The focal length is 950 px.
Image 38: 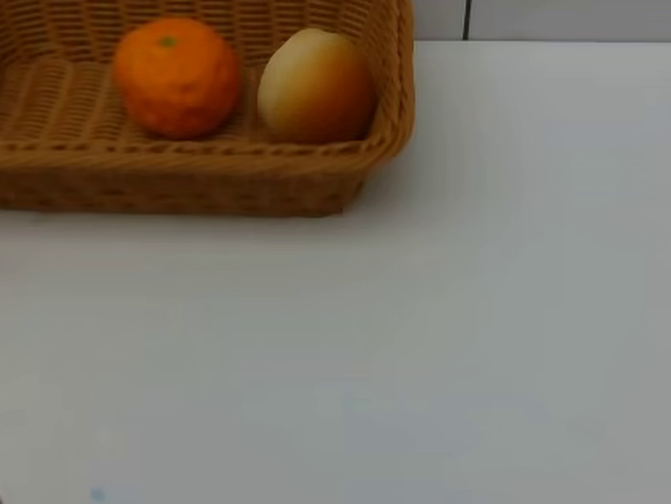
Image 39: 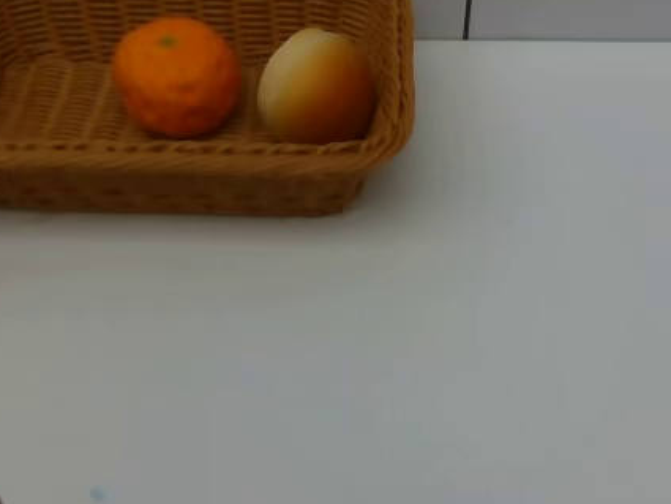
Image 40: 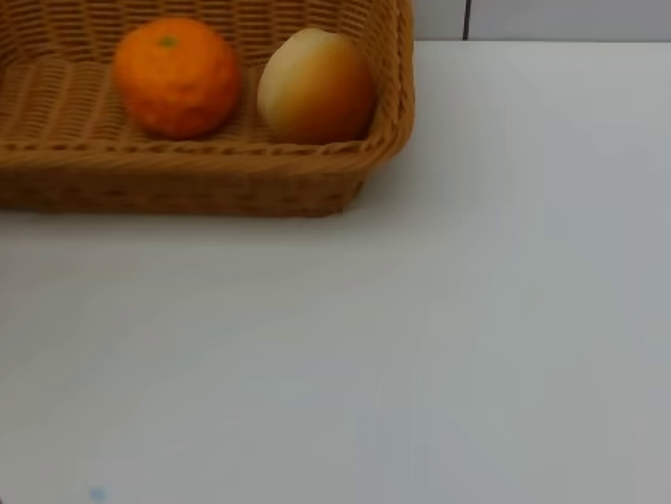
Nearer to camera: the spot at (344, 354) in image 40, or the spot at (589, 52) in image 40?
spot at (344, 354) in image 40
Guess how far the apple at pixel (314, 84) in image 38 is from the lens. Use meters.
0.529
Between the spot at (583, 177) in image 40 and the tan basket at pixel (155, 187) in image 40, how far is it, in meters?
0.257
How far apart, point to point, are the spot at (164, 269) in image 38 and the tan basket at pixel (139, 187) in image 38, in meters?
0.047
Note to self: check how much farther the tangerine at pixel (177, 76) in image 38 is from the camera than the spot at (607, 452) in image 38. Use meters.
0.121
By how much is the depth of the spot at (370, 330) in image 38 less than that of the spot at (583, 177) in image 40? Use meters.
0.088
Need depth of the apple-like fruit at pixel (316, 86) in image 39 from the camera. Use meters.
0.529
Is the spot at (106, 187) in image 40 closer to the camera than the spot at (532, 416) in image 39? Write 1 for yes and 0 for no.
0
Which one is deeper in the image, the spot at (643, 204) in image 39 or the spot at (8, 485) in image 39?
spot at (643, 204) in image 39
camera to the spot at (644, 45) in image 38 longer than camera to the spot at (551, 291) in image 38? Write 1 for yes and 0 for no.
1
